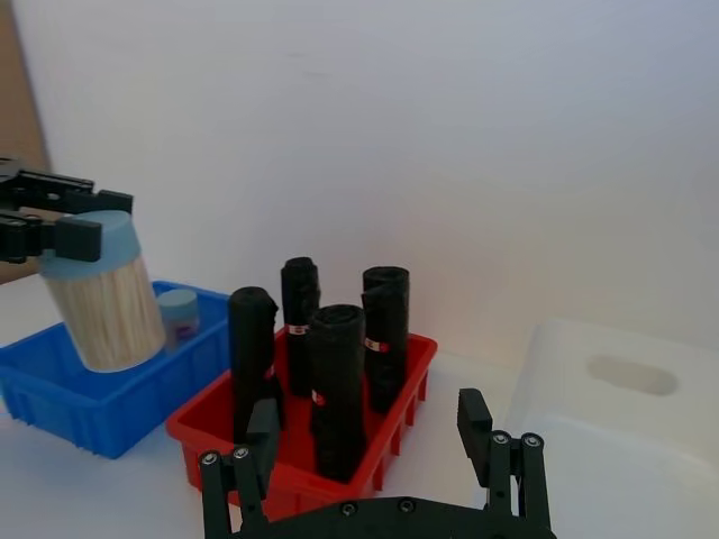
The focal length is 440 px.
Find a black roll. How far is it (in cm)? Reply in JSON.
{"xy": [385, 298], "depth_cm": 42.3}
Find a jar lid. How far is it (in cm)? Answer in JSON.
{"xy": [178, 303], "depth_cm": 54.4}
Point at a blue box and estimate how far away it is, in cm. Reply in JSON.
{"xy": [103, 412], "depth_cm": 39.1}
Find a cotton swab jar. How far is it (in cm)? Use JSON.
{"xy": [103, 298], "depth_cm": 22.7}
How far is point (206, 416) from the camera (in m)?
0.402
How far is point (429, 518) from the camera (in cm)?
11.0
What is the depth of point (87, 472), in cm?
40.7
